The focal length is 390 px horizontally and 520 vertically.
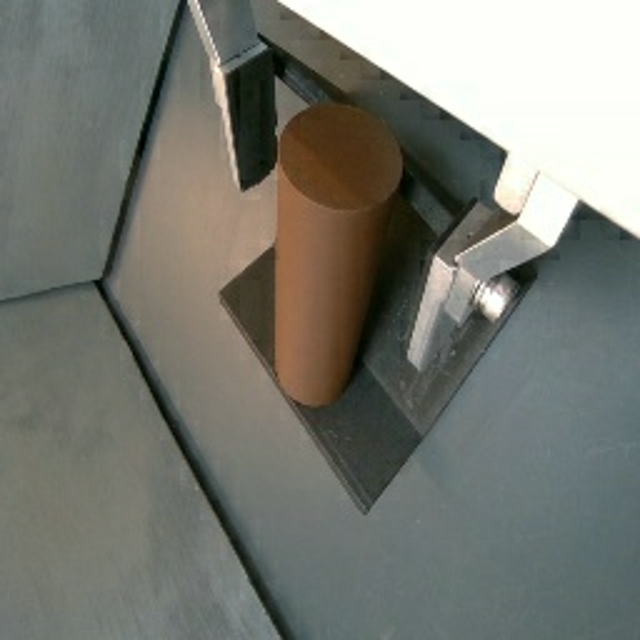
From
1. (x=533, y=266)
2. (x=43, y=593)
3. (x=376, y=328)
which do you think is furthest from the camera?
(x=43, y=593)

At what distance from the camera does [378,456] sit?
0.189 m

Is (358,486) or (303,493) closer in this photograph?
(358,486)

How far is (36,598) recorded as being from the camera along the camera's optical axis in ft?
0.876

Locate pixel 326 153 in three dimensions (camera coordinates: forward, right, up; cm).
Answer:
(12.3, 0.4, 3.9)

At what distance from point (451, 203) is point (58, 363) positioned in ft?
1.071

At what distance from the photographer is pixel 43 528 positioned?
28.3cm

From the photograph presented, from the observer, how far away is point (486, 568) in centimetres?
18.8

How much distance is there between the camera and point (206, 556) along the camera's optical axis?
27.3cm

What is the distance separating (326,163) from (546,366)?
0.119 m

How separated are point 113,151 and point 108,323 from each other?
0.366 ft

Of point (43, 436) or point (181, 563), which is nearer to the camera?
point (181, 563)

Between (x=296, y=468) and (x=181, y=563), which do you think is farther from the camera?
(x=181, y=563)

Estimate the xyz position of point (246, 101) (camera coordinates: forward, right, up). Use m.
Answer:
(0.138, -0.024, 0.058)

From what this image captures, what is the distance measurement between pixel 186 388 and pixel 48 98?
19.1cm

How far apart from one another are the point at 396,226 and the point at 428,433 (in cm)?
8.1

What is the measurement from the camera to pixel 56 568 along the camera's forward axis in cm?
27.3

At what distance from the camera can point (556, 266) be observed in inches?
6.41

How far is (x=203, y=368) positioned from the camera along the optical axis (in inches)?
11.47

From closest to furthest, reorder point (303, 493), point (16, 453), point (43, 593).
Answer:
point (303, 493)
point (43, 593)
point (16, 453)

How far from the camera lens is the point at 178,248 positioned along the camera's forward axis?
0.297 meters

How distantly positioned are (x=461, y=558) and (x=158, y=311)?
0.831 feet

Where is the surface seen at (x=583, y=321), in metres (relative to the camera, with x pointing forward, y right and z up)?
(0.159, 0.111, 0.000)
